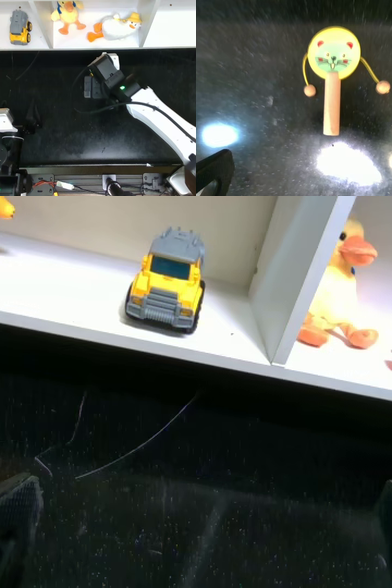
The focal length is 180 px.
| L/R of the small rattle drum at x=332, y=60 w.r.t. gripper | right |
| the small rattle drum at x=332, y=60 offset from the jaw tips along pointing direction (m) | 0.09 |
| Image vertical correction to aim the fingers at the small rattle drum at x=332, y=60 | up |
